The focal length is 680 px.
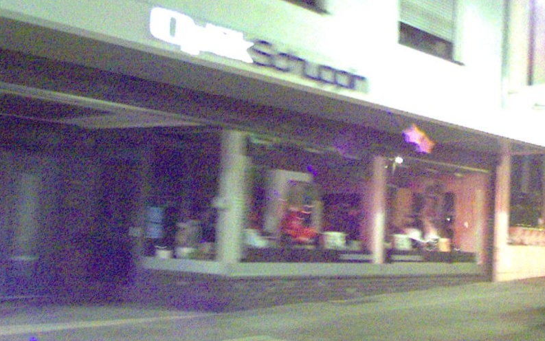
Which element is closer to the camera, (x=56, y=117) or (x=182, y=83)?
(x=182, y=83)

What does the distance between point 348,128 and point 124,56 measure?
14.8 ft

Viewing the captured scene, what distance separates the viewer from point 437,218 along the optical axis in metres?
14.4

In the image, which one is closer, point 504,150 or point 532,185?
point 504,150

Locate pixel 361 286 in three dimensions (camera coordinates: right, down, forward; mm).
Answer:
(1475, 1860, 11349)

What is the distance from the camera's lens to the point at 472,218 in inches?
573

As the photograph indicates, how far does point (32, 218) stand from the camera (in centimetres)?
1008

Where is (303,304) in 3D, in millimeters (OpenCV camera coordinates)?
(448, 1891, 9925)

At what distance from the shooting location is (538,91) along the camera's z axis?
46.8ft

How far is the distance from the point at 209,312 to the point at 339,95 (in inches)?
129

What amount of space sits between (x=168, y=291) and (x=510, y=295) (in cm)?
584

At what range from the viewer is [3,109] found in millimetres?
9280

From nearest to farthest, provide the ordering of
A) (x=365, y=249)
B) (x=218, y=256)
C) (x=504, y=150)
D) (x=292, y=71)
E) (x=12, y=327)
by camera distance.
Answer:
(x=12, y=327)
(x=292, y=71)
(x=218, y=256)
(x=365, y=249)
(x=504, y=150)

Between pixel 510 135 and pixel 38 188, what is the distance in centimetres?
810

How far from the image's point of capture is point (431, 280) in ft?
42.0

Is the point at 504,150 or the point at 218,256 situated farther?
the point at 504,150

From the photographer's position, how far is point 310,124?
10628mm

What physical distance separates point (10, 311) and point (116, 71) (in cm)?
308

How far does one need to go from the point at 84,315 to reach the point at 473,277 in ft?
28.0

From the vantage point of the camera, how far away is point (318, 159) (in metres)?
17.8

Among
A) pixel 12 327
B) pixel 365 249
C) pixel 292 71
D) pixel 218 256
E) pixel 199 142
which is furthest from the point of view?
pixel 199 142

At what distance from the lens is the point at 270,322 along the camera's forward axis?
836cm

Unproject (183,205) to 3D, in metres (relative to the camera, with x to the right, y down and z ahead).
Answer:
(-2.06, 0.77, 15.57)
